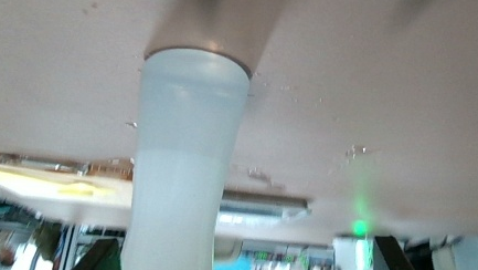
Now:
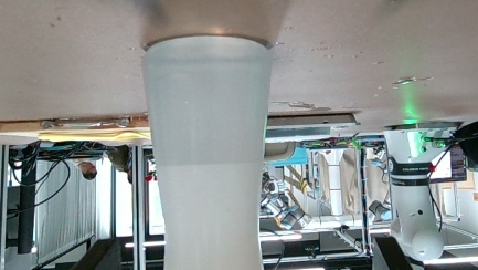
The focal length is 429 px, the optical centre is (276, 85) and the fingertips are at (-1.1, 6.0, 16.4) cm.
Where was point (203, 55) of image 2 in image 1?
[196, 71]
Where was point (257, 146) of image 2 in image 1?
[223, 159]
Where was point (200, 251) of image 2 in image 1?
[163, 230]
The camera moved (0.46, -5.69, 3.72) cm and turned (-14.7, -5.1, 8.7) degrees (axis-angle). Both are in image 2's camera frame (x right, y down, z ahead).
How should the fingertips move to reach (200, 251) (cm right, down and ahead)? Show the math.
Same point in image 1: (163, 230)
Lens distortion: small
Without the rotation = (163, 230) rotated by (14.7, 5.1, -8.7) degrees = (221, 125)
Shift in y = 125 - 251 = -126 px
Pixels from centre = 125 - 85 = 40 px
Depth = (focal length × move down - pixels from centre × move ahead) / shift = (429 × (-5.69) - 40 × 3.72) / (-126) = (-2441.01 - 148.8) / (-126) = -2589.81 / (-126) = 20.6 cm
Right of the camera = (x - centre x) × depth / focal length = (200 - 276) × 20.6 / 429 = -3.6 cm
Down from the camera = (y - centre y) × depth / focal length = (251 - 85) × 20.6 / 429 = 8.0 cm
From the fingertips = (right, down, depth) - fingertips = (-3.6, 8.0, 20.6) - (-1.1, 6.0, 16.4) = (-2.5, 2.0, 4.2) cm
Would the fingertips close on that exact spot? no
